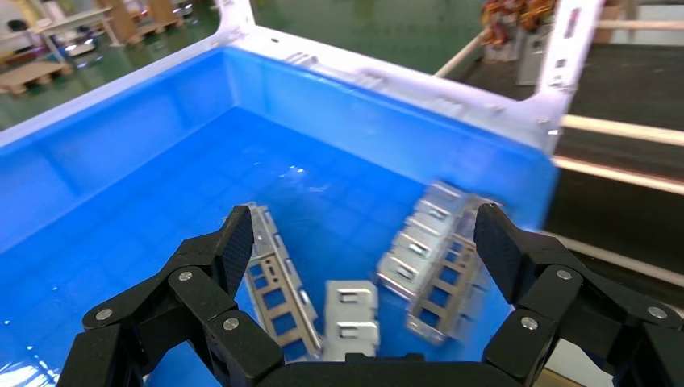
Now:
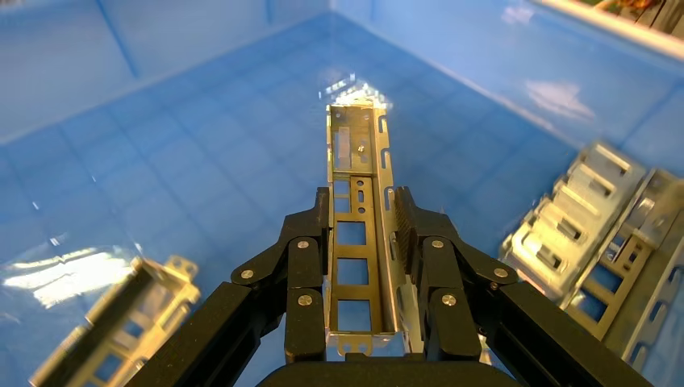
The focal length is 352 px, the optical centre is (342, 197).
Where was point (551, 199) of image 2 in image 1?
[402, 230]
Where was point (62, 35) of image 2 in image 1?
[15, 175]
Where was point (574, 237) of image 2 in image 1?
[423, 253]
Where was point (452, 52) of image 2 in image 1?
[331, 129]
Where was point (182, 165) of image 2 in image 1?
[131, 258]
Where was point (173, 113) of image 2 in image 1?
[117, 216]
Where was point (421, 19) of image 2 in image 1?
[304, 109]
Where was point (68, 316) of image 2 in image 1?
out of view
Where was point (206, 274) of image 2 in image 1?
hidden
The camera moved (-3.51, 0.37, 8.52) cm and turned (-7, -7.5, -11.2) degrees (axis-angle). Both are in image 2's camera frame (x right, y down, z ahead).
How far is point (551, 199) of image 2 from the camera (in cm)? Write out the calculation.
Same point in image 1: (402, 230)
Lens distortion: small
Corrected for the turn = (402, 230) rotated by (7, 7.5, 11.2) degrees = (446, 203)
Parallax in x = 446 - 551 = -105 px
Pixels from centre = 446 - 342 = 104 px
Depth = (focal length * move right - pixels from centre * move ahead) / parallax = (352 * (-3.51) - 104 * 8.52) / (-105) = (-1235.52 - 886.08) / (-105) = -2121.6 / (-105) = 20.2 cm
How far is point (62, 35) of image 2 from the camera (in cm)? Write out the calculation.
Same point in image 1: (15, 175)
Lens distortion: small
Corrected for the turn = (15, 175) rotated by (7, 7.5, 11.2) degrees = (98, 82)
Parallax in y = 82 - 35 = 47 px
Pixels from centre = 82 - 197 = -115 px
Depth = (focal length * move down - pixels from centre * move ahead) / parallax = (352 * 0.37 - (-115) * 8.52) / 47 = (130.24 - (-979.8)) / 47 = 1110.04 / 47 = 23.6 cm
